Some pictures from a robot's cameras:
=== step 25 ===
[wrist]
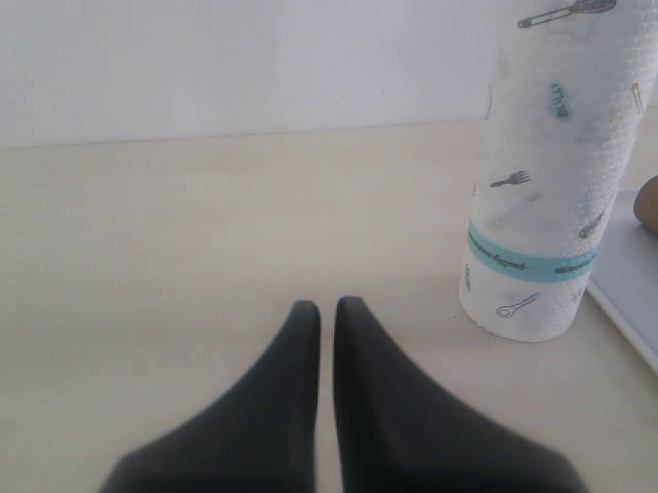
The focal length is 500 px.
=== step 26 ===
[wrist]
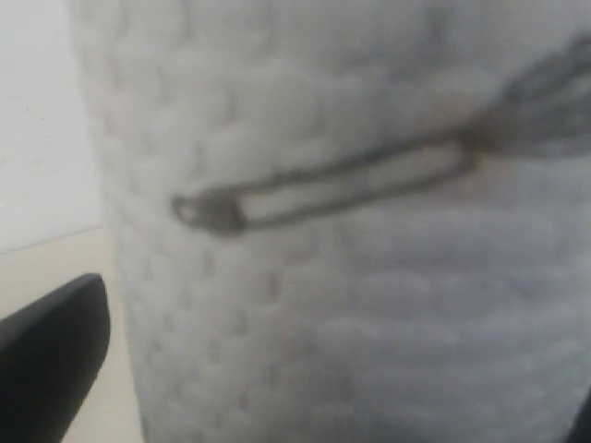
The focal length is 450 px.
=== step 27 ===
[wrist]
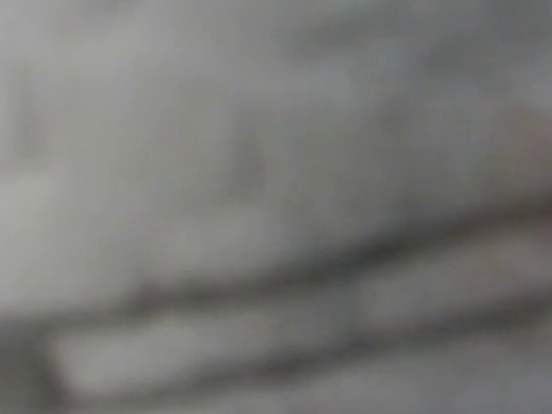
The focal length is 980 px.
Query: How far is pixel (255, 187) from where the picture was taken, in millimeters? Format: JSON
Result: {"value_mm": 48}
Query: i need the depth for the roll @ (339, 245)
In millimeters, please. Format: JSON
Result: {"value_mm": 49}
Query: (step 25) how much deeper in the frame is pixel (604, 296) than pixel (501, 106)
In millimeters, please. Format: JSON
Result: {"value_mm": 103}
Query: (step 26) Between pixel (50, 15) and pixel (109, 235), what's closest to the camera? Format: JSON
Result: {"value": "pixel (50, 15)"}
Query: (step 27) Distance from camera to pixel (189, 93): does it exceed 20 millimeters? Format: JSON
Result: {"value": true}
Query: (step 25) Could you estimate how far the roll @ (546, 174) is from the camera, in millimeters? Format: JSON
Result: {"value_mm": 282}
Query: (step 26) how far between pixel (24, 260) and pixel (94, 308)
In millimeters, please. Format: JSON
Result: {"value_mm": 349}
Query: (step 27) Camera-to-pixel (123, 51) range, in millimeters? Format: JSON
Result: {"value_mm": 47}
